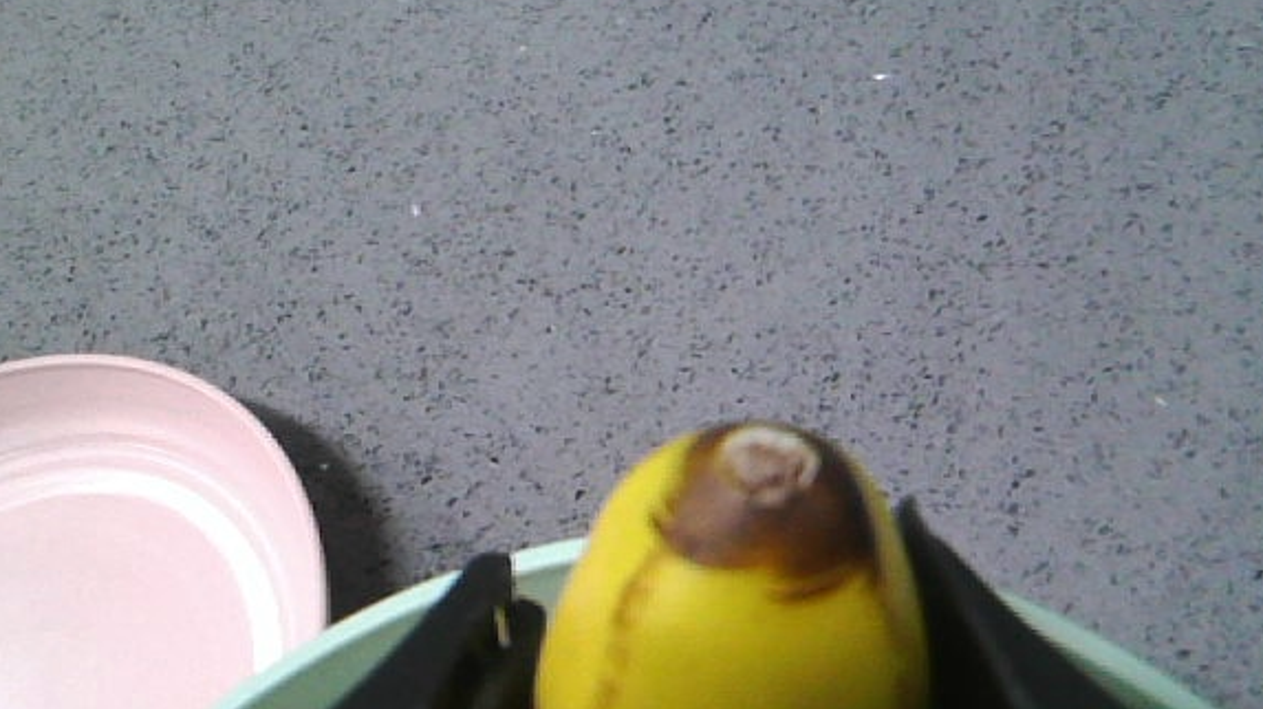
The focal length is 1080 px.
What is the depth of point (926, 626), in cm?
11.0
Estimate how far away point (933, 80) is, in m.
0.333
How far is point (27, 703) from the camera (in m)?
0.259
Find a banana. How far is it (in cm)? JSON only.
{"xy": [732, 683], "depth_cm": 8.8}
